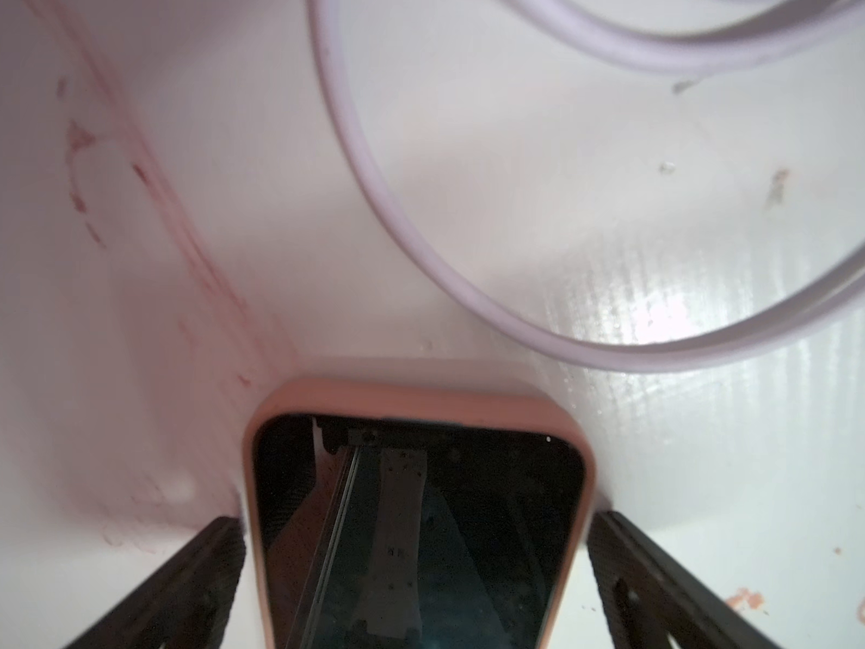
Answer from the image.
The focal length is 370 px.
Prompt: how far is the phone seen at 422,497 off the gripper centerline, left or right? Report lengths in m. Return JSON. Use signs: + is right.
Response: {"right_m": 0.001}

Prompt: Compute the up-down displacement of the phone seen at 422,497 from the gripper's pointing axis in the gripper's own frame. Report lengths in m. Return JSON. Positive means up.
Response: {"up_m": 0.018}

